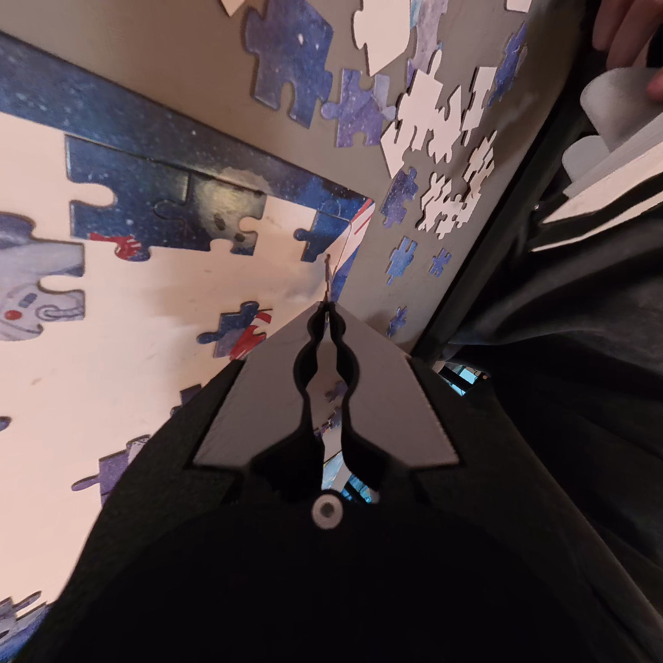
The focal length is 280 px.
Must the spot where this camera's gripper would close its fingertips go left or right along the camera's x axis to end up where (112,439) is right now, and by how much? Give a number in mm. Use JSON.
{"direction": "left", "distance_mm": 104}

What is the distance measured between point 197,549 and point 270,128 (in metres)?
0.128

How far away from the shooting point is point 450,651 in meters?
0.037

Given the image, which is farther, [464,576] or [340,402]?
[340,402]

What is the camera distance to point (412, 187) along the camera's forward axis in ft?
0.618

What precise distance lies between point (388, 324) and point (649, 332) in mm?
293

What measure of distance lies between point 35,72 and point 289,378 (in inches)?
3.74

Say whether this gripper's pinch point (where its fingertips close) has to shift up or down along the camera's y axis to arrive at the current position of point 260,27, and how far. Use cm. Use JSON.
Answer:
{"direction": "up", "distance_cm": 8.1}

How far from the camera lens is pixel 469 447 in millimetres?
68

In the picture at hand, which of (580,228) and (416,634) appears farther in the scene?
(580,228)

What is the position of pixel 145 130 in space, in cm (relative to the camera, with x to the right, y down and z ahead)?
(-5.5, -5.9, 8.2)

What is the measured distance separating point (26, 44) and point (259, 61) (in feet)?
0.194

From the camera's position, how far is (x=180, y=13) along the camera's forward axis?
0.244ft

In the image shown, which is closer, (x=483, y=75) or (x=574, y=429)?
(x=483, y=75)

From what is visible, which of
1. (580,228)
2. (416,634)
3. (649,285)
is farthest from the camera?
(649,285)

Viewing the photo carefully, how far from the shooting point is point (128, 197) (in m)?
0.087

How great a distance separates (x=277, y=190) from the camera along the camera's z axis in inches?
4.79

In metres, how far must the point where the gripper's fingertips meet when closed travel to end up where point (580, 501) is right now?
0.341

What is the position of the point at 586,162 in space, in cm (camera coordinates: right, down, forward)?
(15.9, -10.5, 17.3)

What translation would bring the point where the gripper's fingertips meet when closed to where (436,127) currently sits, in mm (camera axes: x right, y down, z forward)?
(65, -111, 19)

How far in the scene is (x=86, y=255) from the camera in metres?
0.089

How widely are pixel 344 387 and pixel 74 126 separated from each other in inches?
10.62

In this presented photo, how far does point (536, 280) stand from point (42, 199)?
18.93 inches

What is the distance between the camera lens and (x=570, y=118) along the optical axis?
0.276 meters

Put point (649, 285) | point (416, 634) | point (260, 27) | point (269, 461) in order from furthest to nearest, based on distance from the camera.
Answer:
1. point (649, 285)
2. point (260, 27)
3. point (269, 461)
4. point (416, 634)

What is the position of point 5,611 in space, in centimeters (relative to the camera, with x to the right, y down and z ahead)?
(-16.7, 14.3, 14.2)

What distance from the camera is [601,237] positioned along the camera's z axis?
0.341 meters
